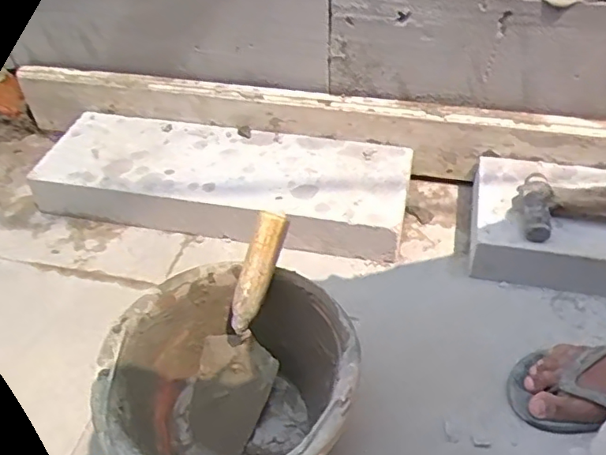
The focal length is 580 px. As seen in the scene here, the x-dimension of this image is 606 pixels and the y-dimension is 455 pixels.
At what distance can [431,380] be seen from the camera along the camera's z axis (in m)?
0.76

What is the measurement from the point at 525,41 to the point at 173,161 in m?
0.56

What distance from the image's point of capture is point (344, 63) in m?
0.91

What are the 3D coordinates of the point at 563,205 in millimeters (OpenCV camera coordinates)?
(359, -30, 793)

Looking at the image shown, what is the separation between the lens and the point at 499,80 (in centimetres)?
86.5

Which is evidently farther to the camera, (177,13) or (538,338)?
(177,13)

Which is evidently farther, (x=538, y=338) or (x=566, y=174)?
(x=566, y=174)

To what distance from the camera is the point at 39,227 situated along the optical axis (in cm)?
95.1

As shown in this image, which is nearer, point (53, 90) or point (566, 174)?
point (566, 174)

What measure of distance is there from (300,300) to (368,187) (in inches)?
11.43

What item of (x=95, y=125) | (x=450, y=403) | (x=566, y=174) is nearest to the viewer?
(x=450, y=403)

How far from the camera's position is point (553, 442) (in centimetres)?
64.2

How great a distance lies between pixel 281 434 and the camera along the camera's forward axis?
65.6 centimetres

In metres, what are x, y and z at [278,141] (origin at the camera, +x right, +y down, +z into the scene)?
(-0.041, -0.146, 0.971)

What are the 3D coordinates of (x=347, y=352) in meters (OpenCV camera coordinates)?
(0.044, 0.122, 0.563)

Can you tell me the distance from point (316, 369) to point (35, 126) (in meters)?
0.78

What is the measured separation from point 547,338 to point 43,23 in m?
0.85

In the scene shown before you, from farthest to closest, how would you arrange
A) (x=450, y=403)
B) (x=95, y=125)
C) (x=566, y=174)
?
(x=95, y=125) → (x=566, y=174) → (x=450, y=403)

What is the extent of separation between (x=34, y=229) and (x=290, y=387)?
547 millimetres

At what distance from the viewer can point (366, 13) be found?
2.816ft

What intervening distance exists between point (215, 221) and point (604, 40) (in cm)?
60.6

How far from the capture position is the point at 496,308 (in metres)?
0.81

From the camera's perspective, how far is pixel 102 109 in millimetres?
1044
